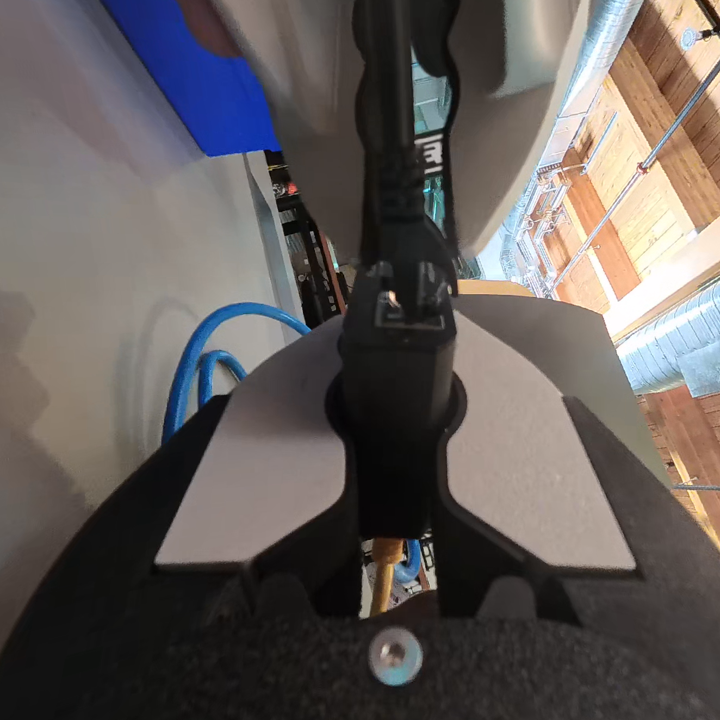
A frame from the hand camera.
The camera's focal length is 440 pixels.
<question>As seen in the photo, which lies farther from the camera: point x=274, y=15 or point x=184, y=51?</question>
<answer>Point x=184, y=51.</answer>
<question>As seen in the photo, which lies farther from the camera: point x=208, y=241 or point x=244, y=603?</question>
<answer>Point x=208, y=241.</answer>
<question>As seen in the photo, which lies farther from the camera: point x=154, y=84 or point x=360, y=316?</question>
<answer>Point x=154, y=84.</answer>
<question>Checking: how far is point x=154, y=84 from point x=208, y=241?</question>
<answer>100 mm.</answer>
